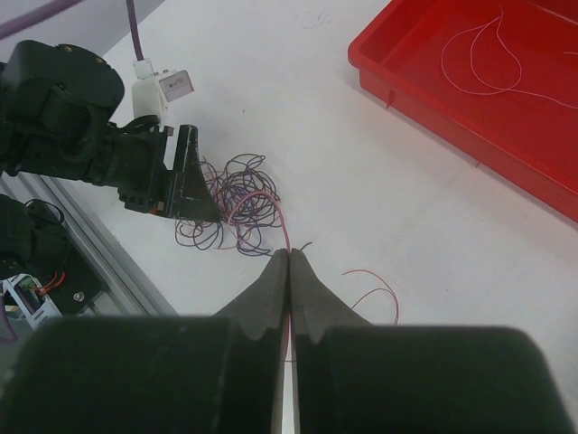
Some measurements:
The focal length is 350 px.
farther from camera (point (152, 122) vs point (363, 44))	point (363, 44)
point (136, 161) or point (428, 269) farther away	point (428, 269)
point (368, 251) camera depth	45 cm
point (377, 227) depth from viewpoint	46 cm
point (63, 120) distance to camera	27 cm
